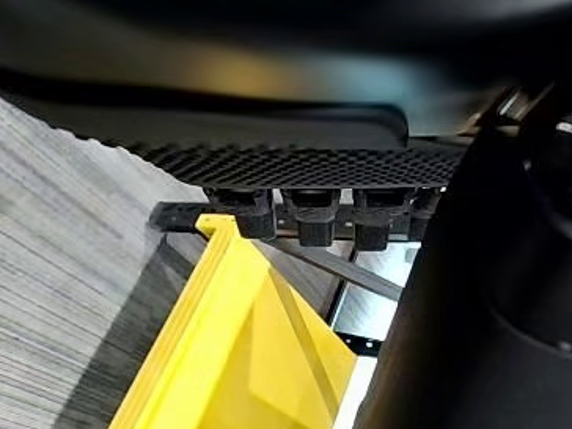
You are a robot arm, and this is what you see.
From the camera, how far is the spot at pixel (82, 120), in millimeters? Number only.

73

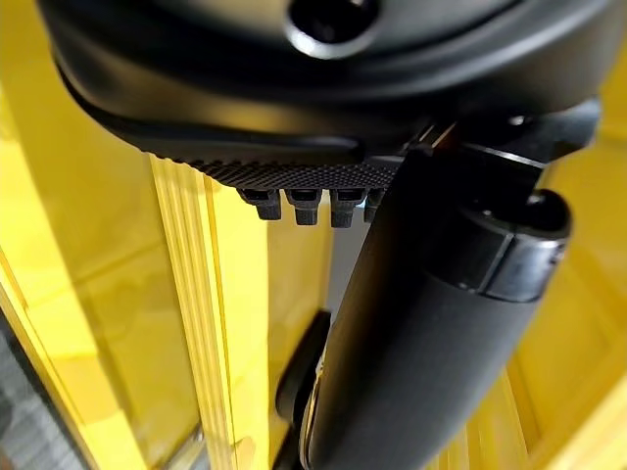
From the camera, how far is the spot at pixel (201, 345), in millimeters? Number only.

400

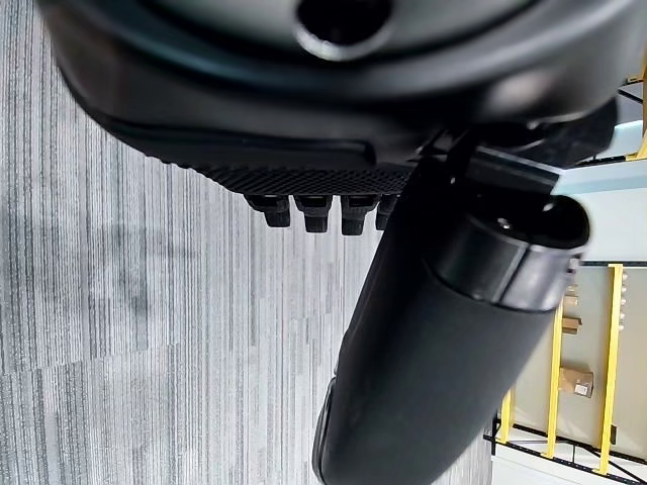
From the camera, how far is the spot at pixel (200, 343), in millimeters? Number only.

736

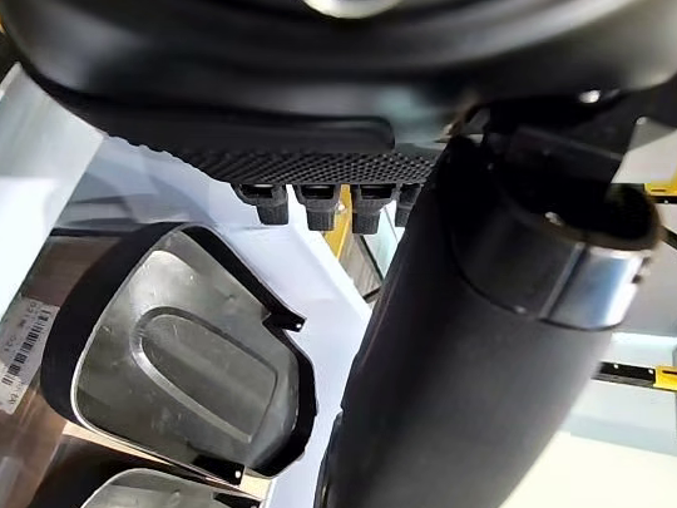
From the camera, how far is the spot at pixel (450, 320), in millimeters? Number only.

65

